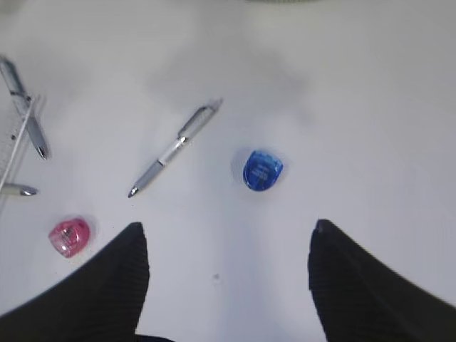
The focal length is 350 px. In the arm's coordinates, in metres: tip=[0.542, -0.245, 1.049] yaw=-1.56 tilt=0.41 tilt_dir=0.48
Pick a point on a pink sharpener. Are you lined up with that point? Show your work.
Pink sharpener: at (70, 236)
Going straight down, the gripper lands at: (265, 167)
Offset right in the image ≈ -0.215 m
Offset up in the image ≈ -0.080 m
Image right, in the arm's axes = (cos(yaw), sin(yaw)) = (cos(-1.56), sin(-1.56)) = (0.011, -1.000)
Image up, in the arm's axes = (-sin(yaw), cos(yaw)) = (1.000, 0.011)
Move = offset right · image right + offset up · image up = -0.215 · (0.011, -1.000) + (-0.080) · (1.000, 0.011) = (-0.082, 0.214) m
Target = tip + move = (0.542, -0.245) + (-0.082, 0.214) = (0.460, -0.031) m
Length of the move = √((-0.082)² + 0.214²) = 0.229 m
Lined up (within 0.02 m)? 0.229 ≥ 0.02, so no
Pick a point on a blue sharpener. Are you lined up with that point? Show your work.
Blue sharpener: at (261, 169)
Going straight down, the gripper lands at: (265, 167)
Offset right in the image ≈ -0.004 m
Offset up in the image ≈ -0.003 m
Image right, in the arm's axes = (cos(yaw), sin(yaw)) = (cos(-1.56), sin(-1.56)) = (0.011, -1.000)
Image up, in the arm's axes = (-sin(yaw), cos(yaw)) = (1.000, 0.011)
Move = offset right · image right + offset up · image up = -0.004 · (0.011, -1.000) + (-0.003) · (1.000, 0.011) = (-0.003, 0.004) m
Target = tip + move = (0.542, -0.245) + (-0.003, 0.004) = (0.539, -0.241) m
Length of the move = √((-0.003)² + 0.004²) = 0.005 m
Lined up (within 0.02 m)? 0.005 < 0.02, so yes
